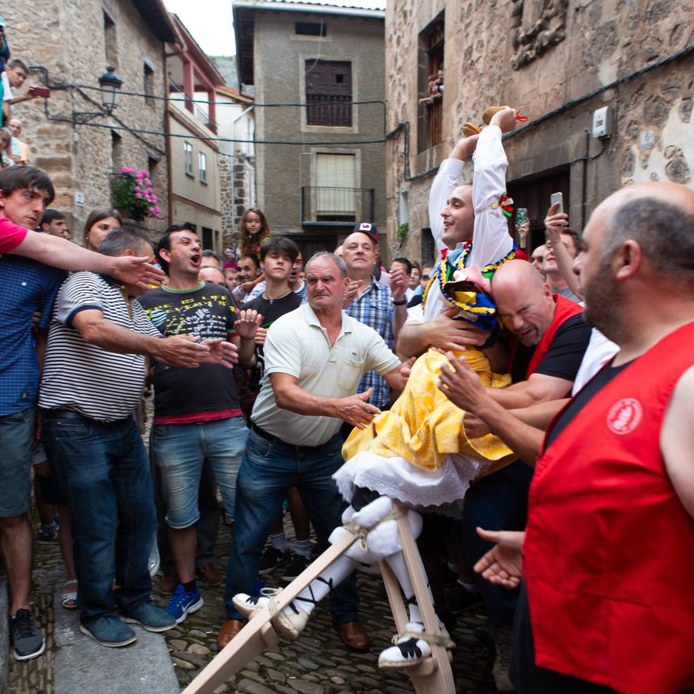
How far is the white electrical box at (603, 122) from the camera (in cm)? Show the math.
Edge pixels: (601, 107), (601, 139)
Actual span ≈ 33.0 cm
Span in pixels = 139 - 107 = 32 px
Focal length ≈ 700 px
Distance from the camera = focal length · actual span / span in pixels = 700 · 33.0 / 32 = 721.9 cm
